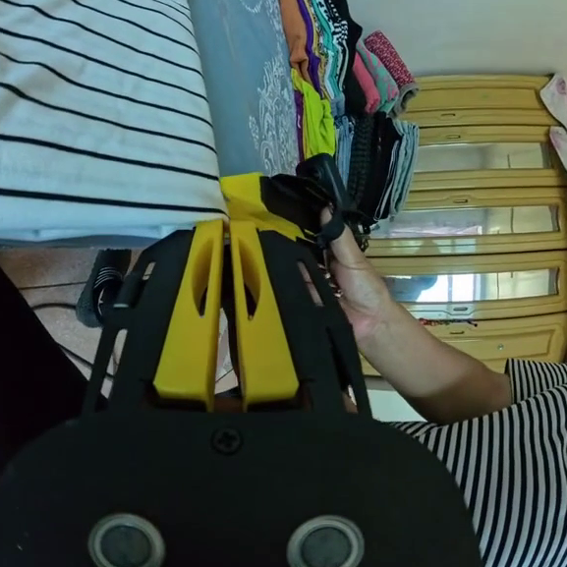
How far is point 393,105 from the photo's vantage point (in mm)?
1274

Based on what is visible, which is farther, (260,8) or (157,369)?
(260,8)

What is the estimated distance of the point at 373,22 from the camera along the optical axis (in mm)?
1115

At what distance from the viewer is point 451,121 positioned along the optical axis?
5.341 feet

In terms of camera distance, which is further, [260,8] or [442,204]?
[442,204]

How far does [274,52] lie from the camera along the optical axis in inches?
24.13

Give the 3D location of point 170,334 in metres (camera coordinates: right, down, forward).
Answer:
(-0.031, 0.015, 0.073)

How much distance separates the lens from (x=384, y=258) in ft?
6.614

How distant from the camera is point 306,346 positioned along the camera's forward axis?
0.258 ft

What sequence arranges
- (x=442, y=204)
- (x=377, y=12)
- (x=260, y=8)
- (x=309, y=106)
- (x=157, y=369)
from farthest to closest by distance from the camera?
1. (x=442, y=204)
2. (x=377, y=12)
3. (x=309, y=106)
4. (x=260, y=8)
5. (x=157, y=369)

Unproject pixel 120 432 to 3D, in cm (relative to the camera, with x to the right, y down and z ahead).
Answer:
(-3.2, 3.4, 4.8)

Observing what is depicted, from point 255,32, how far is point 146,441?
2.457 ft

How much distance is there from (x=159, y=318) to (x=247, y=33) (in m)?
0.655

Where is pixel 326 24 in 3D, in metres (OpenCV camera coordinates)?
(0.206, -0.883, 0.696)

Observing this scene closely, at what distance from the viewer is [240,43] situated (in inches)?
16.18

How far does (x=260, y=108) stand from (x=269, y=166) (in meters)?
0.131

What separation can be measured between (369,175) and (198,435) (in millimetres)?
1426

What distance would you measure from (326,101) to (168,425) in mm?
1193

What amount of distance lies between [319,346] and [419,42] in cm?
214.9

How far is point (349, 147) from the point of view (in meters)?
1.279

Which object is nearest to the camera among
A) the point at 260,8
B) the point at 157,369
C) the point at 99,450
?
the point at 99,450

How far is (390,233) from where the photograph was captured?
77.20 inches

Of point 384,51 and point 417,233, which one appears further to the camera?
point 417,233
